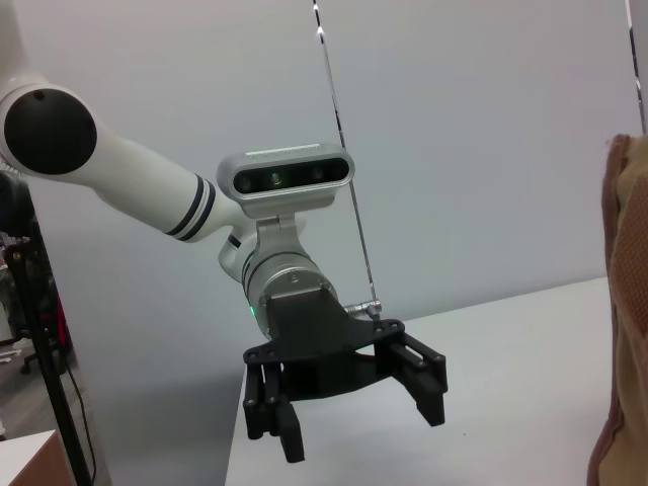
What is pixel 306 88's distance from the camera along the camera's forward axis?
31.97 inches

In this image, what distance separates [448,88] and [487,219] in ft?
0.611

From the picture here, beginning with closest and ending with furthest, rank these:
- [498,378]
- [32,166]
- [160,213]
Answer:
1. [32,166]
2. [160,213]
3. [498,378]

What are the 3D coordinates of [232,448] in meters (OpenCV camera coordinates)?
(-0.098, 0.204, 0.616)

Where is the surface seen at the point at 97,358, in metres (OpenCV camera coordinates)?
(-0.311, 0.153, 0.823)

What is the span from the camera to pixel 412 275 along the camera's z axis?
0.858 m

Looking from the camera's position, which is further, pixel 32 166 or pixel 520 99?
pixel 520 99

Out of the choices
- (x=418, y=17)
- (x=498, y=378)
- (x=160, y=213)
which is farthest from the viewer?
(x=418, y=17)

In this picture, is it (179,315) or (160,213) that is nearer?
(160,213)

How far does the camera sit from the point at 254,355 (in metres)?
0.363

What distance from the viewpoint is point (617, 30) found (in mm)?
821

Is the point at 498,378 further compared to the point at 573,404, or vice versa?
the point at 498,378

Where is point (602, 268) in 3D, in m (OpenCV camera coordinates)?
(0.386, 0.035, 0.877)

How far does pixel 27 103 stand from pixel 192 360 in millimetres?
483

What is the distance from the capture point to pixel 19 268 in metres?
1.137

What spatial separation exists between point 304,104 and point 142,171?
14.33 inches

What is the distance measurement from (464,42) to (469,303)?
0.356 m

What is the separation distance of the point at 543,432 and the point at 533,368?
0.126 meters

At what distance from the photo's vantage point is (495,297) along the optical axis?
873mm

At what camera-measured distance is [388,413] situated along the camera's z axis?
61.4cm

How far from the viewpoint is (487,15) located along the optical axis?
811 millimetres

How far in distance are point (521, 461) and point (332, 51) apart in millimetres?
551

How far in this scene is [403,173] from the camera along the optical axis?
0.836 meters
